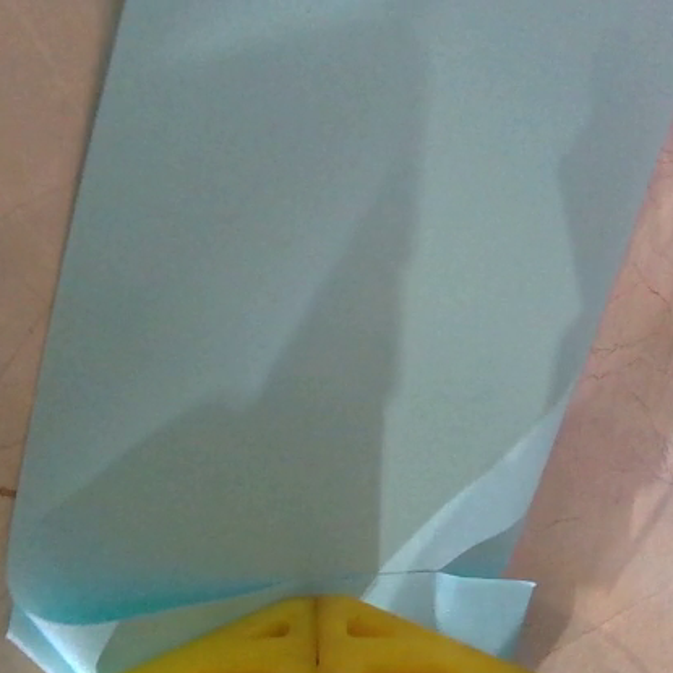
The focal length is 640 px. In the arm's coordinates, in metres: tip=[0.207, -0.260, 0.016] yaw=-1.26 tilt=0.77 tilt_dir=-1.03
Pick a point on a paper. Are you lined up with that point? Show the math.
Paper: pixel (357, 211)
Going straight down, the gripper lands at: (306, 625)
Offset right in the picture ≈ 0.008 m
Offset up in the picture ≈ 0.058 m
Picture right, in the arm's axes = (cos(yaw), sin(yaw)) = (cos(-1.26), sin(-1.26)) = (0.306, -0.952)
Picture up, in the arm's axes = (-sin(yaw), cos(yaw)) = (0.952, 0.306)
Move = offset right × picture right + offset up × picture up = 0.008 × (0.306, -0.952) + 0.058 × (0.952, 0.306) = (0.058, 0.010) m
New position = tip + move = (0.207, -0.260) + (0.058, 0.010) = (0.265, -0.250) m
Length of the move = √(0.058² + 0.010²) = 0.059 m
Lined up (within 0.02 m)? 0.059 ≥ 0.02, so no
